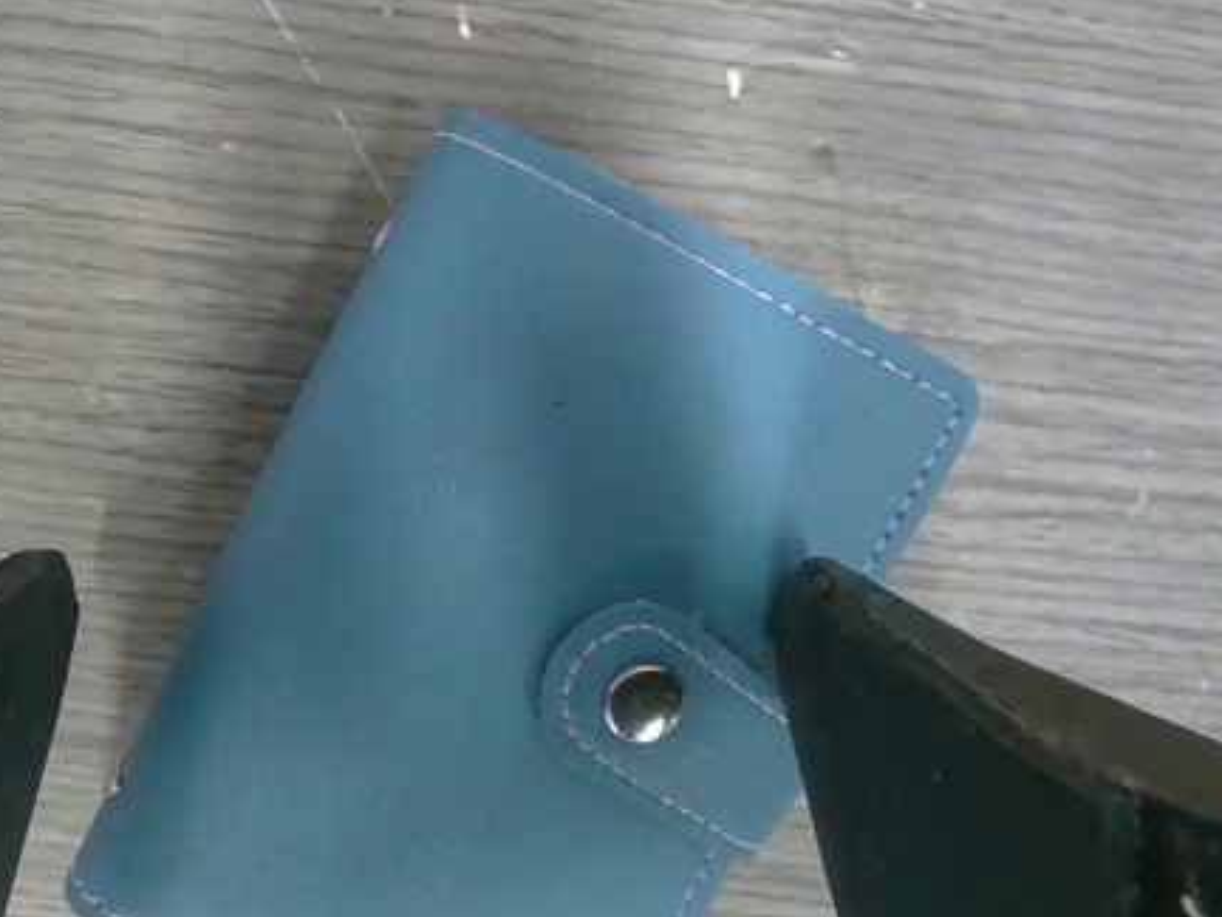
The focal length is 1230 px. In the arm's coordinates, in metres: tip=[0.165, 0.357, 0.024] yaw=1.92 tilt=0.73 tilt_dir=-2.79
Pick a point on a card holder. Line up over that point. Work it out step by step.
Card holder: pixel (459, 779)
Going straight down, the gripper lands at: (415, 587)
Gap right in the picture ~ 0.005 m
Gap up in the picture ~ -0.021 m
Picture right, in the arm's axes = (cos(yaw), sin(yaw)) = (cos(1.92), sin(1.92)) = (-0.342, 0.940)
Picture up, in the arm's axes = (-sin(yaw), cos(yaw)) = (-0.940, -0.342)
Move = gap right * picture right + gap up * picture up = 0.005 * (-0.342, 0.940) + (-0.021) * (-0.940, -0.342) = (0.018, 0.012) m
New position = tip + move = (0.165, 0.357) + (0.018, 0.012) = (0.183, 0.369) m
Distance to move = sqrt(0.018**2 + 0.012**2) = 0.022 m
Lined up already (within 0.02 m)? 0.022 >= 0.02, so no
